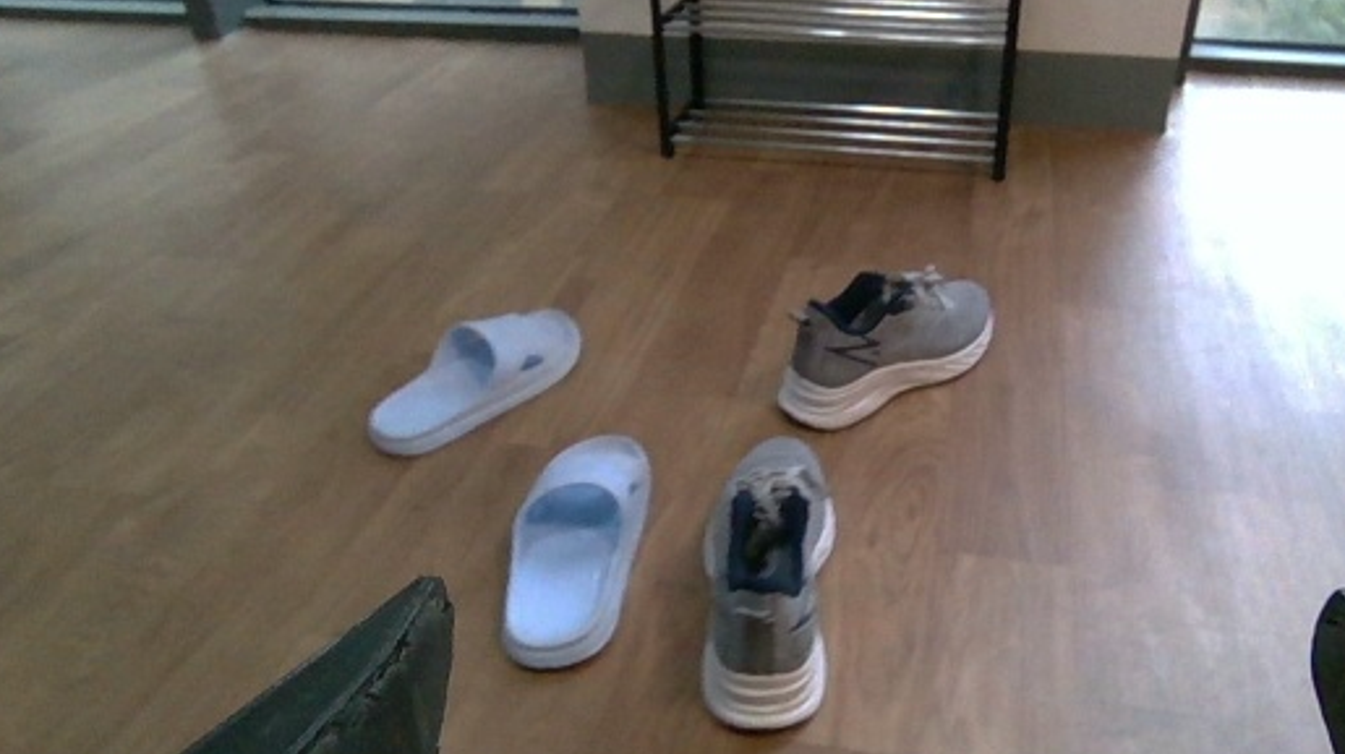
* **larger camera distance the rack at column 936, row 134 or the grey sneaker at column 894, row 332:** The rack
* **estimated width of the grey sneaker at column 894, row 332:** 0.112 metres
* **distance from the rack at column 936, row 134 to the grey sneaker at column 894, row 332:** 0.725 metres
